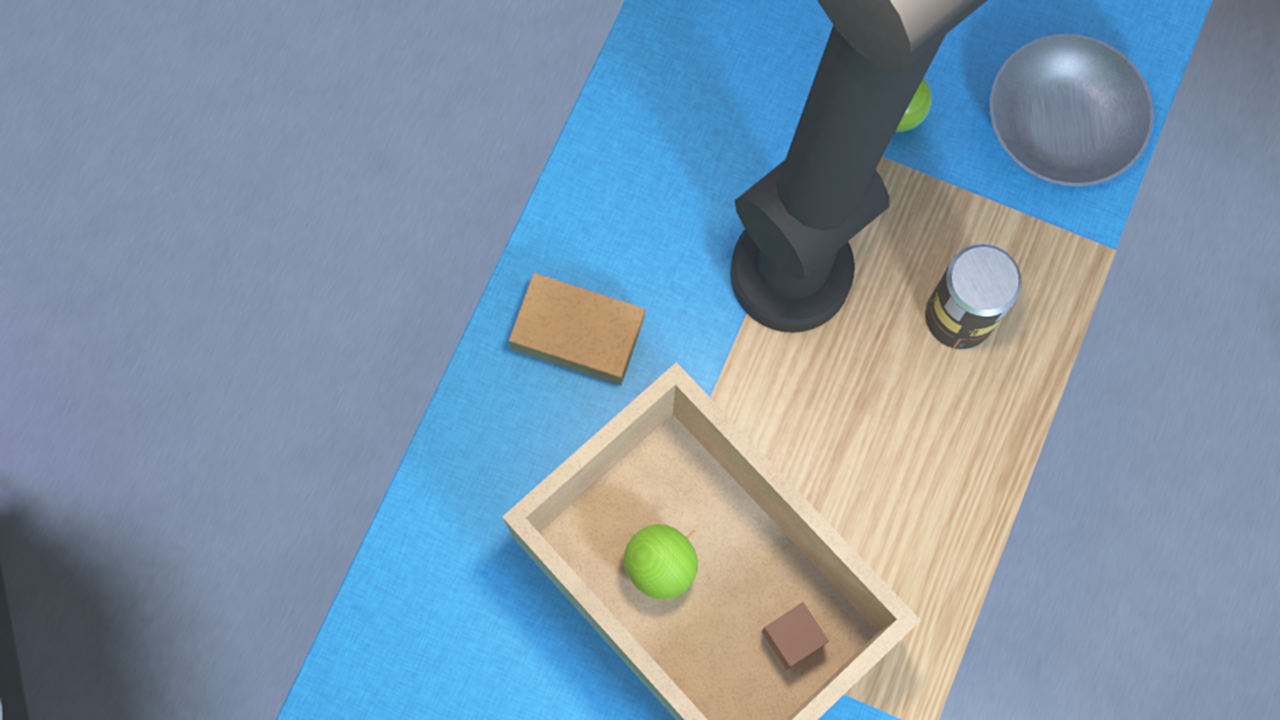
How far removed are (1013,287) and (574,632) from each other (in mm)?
497

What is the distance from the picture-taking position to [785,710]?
147.5 centimetres

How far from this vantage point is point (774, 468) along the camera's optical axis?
141.1 centimetres

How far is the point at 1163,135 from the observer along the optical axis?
8.205ft

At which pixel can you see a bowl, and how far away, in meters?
(1071,110), 1.620 meters

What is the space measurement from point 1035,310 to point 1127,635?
2.988 feet

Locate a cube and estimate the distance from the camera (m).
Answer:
(794,635), 1.451 m

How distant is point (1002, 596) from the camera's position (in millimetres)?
2327

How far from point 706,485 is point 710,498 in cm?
1.3

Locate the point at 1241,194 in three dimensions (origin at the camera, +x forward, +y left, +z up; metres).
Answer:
(2.478, -0.899, 0.247)

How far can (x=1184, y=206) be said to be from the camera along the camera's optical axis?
2.473 m

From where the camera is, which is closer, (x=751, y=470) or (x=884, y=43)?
(x=884, y=43)

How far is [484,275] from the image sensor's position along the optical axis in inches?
96.21

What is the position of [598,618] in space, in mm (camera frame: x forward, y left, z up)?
(1379, 35, -215)

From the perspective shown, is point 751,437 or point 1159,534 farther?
point 1159,534

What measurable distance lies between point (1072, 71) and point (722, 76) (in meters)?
0.342

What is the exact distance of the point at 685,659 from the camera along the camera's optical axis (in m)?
1.486

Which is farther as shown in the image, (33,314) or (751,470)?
(33,314)

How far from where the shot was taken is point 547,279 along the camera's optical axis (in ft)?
5.070
